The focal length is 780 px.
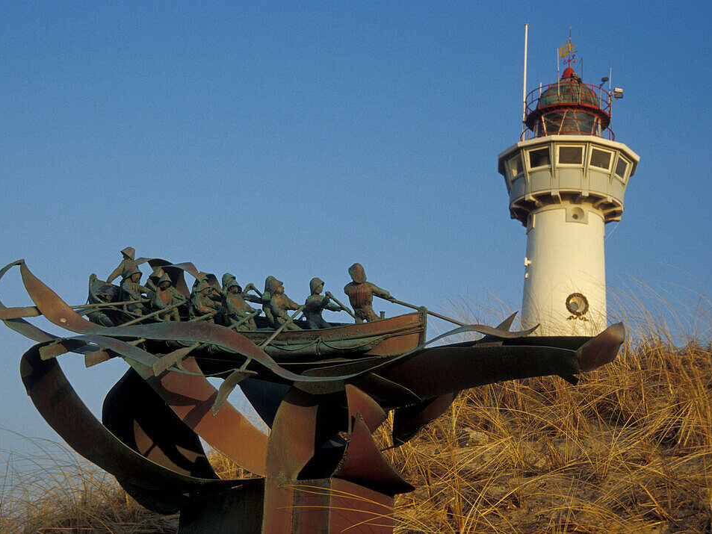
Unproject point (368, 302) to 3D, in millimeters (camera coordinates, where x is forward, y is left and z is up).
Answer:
(7779, -126, -357)

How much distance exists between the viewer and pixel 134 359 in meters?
7.20

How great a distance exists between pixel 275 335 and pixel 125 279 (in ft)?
7.09

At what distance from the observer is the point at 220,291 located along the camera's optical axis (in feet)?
28.1

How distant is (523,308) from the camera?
22.1 metres

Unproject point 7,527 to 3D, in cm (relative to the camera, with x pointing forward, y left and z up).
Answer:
(932, 420, -314)

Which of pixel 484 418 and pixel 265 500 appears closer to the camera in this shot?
pixel 265 500

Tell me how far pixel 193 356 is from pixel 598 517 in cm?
418

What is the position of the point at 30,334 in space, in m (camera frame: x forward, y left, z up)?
(7.78, 3.27, -0.68)

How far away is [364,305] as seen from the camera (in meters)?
7.79

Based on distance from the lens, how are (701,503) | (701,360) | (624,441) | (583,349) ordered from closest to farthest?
1. (583,349)
2. (701,503)
3. (624,441)
4. (701,360)

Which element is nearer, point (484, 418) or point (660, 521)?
point (660, 521)

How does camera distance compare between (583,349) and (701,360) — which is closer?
(583,349)

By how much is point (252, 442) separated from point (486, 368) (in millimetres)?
2520

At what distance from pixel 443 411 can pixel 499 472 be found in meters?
1.66

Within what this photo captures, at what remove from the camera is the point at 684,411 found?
9371 millimetres

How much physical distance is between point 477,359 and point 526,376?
436 millimetres

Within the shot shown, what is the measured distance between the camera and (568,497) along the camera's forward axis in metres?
7.72

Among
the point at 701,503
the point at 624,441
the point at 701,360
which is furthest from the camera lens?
the point at 701,360

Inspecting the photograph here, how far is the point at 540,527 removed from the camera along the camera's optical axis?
7.62 meters

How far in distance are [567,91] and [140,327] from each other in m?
18.6

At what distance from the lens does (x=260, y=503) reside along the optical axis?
23.4 ft

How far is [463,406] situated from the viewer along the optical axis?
1168 centimetres
